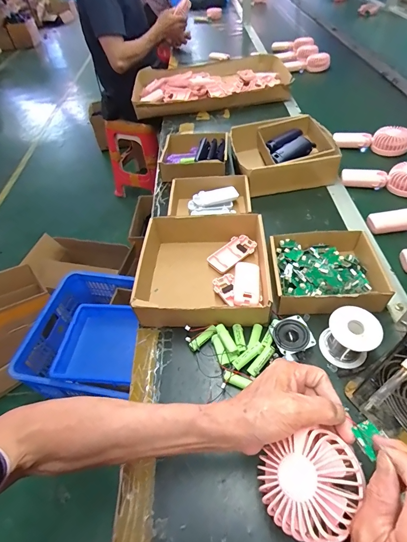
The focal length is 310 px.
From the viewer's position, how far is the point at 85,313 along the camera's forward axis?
97.4 cm

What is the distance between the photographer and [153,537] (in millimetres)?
333

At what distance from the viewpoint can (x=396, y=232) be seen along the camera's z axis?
60.5 centimetres

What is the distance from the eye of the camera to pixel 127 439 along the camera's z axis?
294 mm

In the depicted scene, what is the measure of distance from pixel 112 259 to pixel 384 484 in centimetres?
121.5

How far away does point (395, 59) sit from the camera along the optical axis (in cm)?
160.5

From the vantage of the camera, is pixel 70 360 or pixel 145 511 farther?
pixel 70 360

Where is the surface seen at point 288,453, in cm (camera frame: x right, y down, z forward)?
(7.6, 16.5, 27.6)

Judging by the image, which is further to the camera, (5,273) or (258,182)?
(5,273)

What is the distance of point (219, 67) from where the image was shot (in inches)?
44.79

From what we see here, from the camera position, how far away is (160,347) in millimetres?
474

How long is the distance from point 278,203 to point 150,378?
0.444 meters

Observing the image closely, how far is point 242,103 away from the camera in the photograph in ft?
3.125

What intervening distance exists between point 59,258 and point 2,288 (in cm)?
22.5

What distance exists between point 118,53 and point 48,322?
104.9cm

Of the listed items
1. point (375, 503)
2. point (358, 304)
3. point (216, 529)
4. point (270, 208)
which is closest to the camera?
point (375, 503)

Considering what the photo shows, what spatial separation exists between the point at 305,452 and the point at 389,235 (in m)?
0.497

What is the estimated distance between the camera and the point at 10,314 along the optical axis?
97.0 centimetres

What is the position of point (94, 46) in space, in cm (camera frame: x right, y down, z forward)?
(-44.0, -90.9, 123.9)

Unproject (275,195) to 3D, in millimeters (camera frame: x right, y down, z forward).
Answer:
(160, -168, 678)

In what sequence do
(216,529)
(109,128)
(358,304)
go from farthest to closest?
(109,128), (358,304), (216,529)

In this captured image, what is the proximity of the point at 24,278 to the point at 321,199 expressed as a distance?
1053mm

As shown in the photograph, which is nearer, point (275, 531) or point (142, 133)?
point (275, 531)
